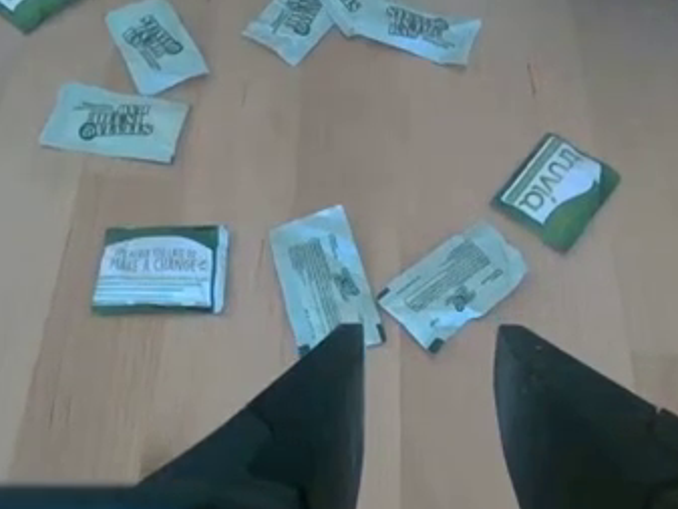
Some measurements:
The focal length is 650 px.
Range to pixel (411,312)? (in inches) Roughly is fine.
10 inches
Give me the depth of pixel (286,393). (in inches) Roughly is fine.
3 inches
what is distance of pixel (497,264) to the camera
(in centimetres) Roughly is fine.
27 centimetres
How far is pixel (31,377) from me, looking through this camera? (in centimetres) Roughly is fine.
25 centimetres
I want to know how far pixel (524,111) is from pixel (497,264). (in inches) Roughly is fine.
3 inches
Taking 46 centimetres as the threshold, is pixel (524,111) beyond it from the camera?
nope
